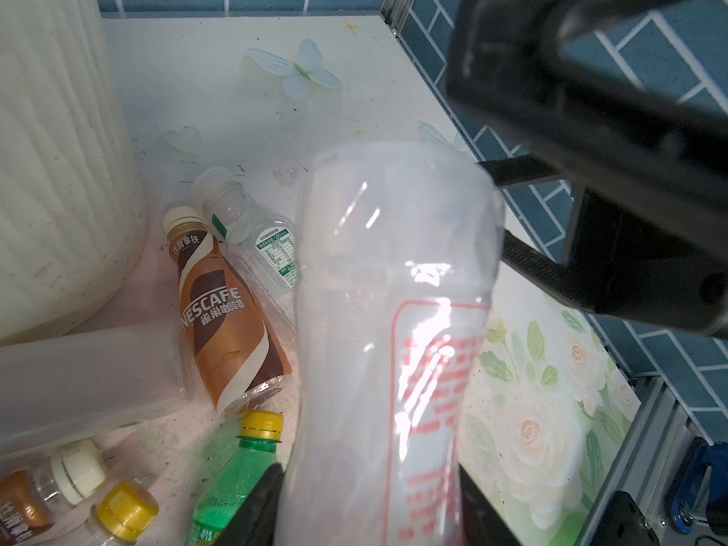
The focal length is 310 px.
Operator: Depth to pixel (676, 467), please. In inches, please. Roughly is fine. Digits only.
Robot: 16
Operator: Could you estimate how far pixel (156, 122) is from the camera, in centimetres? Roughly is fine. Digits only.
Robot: 32
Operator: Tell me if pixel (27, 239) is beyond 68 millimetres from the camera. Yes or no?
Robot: Yes
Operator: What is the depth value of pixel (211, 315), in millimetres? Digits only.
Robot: 211
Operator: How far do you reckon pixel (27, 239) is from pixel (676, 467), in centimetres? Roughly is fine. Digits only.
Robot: 72
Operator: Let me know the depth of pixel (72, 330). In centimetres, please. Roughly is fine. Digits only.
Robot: 22
